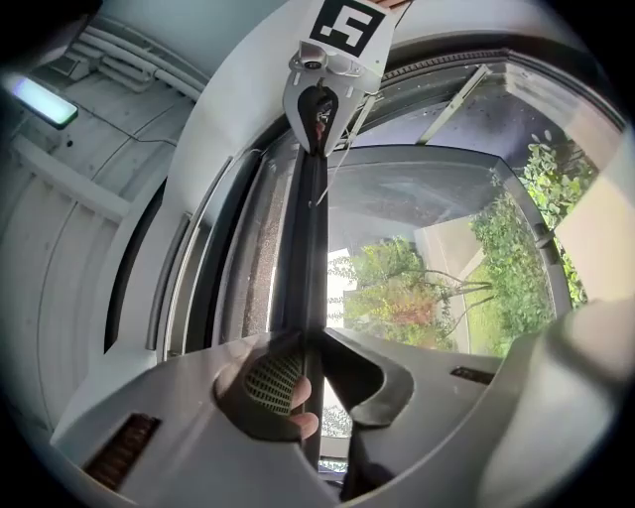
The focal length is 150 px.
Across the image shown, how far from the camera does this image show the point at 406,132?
12.25 inches

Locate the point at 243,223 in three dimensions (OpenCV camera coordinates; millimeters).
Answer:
(-136, -61, 269)

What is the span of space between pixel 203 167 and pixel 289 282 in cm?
64.4

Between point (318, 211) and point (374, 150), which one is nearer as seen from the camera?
point (318, 211)

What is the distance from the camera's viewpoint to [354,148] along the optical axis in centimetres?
36.6

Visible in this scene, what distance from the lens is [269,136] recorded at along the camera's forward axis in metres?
0.36

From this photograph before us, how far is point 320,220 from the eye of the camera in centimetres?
14.2

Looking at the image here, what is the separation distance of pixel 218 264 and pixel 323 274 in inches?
7.81

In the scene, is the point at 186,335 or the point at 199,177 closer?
the point at 186,335

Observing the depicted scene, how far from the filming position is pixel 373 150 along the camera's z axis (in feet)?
1.18

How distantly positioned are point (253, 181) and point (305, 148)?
0.20 m

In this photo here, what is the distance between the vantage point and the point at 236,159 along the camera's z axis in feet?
1.42

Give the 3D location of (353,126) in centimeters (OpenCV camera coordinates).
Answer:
(10.6, -34.6, 32.0)

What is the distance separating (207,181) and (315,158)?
600mm

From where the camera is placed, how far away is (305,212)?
0.14 meters

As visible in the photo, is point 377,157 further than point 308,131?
Yes

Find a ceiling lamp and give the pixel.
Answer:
[40,99]

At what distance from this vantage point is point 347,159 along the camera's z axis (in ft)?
1.29
